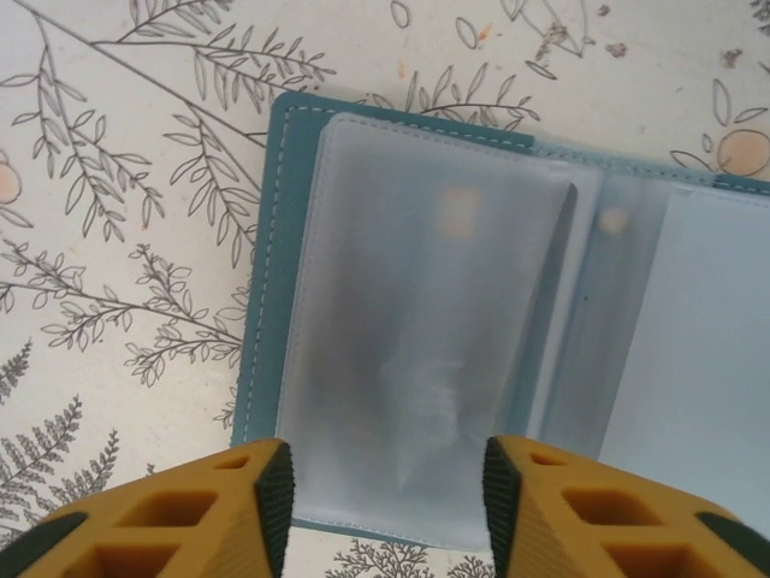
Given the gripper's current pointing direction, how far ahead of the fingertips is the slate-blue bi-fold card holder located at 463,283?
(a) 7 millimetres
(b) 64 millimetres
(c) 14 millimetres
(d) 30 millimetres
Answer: d
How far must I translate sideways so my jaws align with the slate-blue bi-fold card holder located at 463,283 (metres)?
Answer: right by 0.017 metres
